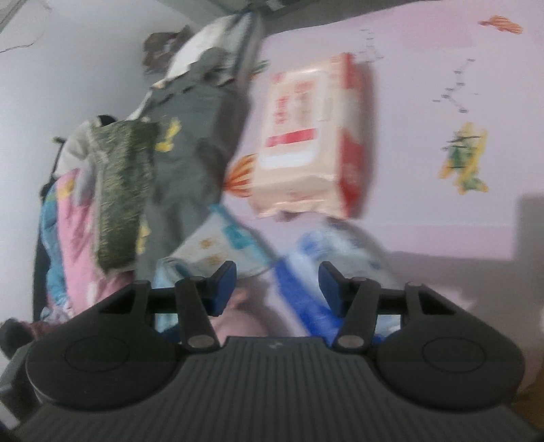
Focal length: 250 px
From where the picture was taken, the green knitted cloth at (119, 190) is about 49.5 cm away.
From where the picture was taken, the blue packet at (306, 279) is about 21.0 cm away.
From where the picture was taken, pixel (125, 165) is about 52.8 cm away.
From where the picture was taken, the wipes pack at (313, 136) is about 22.3 cm away.
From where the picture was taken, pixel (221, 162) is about 34.5 cm away.
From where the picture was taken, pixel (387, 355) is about 5.0 cm away.
